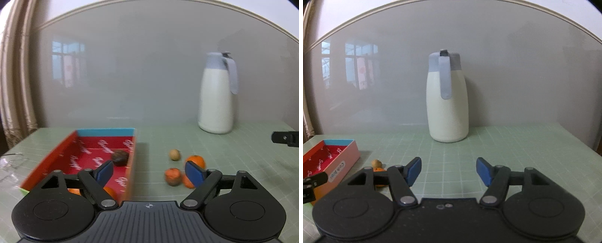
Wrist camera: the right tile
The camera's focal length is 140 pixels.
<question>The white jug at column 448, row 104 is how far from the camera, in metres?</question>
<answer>around 0.38 m</answer>
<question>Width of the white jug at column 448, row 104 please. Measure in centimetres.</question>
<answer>around 12 cm</answer>
